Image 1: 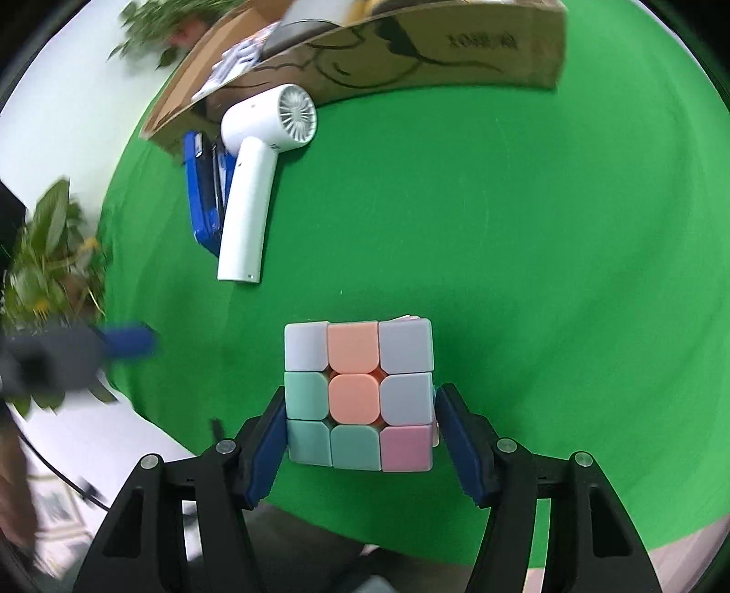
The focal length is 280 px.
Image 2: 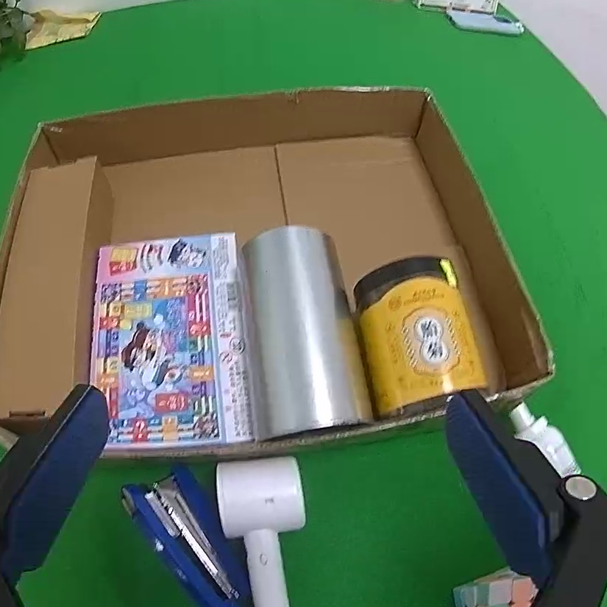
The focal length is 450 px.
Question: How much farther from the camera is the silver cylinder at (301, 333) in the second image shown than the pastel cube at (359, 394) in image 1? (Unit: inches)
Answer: 8.4 inches

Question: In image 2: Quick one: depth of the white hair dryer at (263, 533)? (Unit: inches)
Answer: 10.6 inches

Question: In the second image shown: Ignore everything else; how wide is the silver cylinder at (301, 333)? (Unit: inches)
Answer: 3.0 inches

